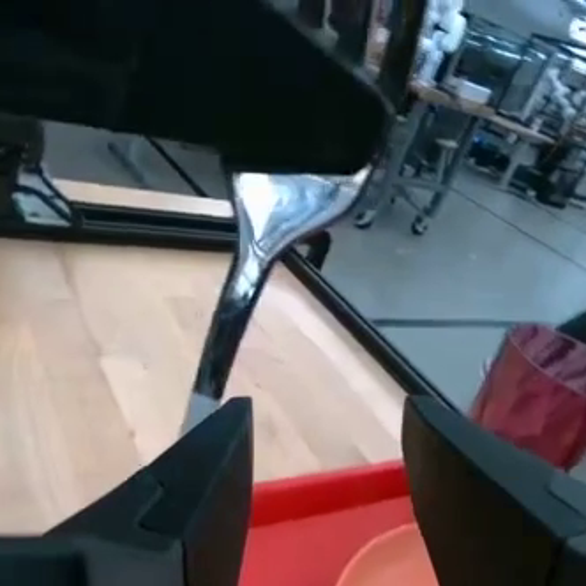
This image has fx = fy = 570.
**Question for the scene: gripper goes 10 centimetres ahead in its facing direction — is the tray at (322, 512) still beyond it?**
yes

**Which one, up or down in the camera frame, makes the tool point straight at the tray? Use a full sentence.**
In this camera frame, the fingers aim at the tray once they move down.

